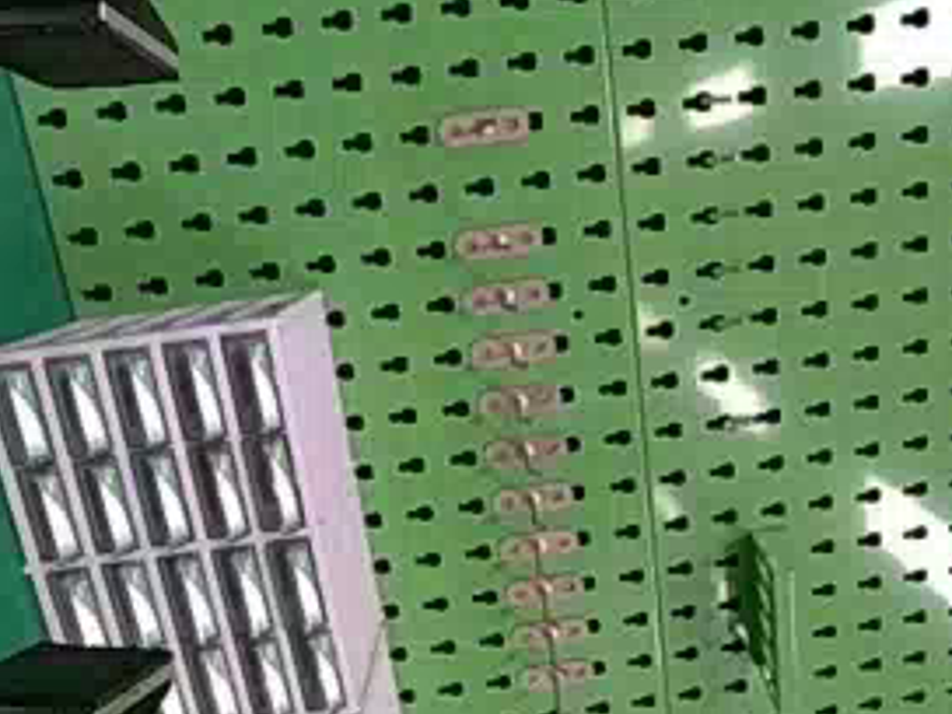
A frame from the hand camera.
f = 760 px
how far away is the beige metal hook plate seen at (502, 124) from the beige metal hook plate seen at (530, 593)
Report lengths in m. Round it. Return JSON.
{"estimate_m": 0.45}
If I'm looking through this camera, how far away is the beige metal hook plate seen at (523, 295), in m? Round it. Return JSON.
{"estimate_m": 0.68}
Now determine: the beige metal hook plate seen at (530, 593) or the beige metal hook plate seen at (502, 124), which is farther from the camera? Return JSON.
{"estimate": "beige metal hook plate seen at (530, 593)"}
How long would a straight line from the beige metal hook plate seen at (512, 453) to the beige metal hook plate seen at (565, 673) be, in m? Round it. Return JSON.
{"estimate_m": 0.25}
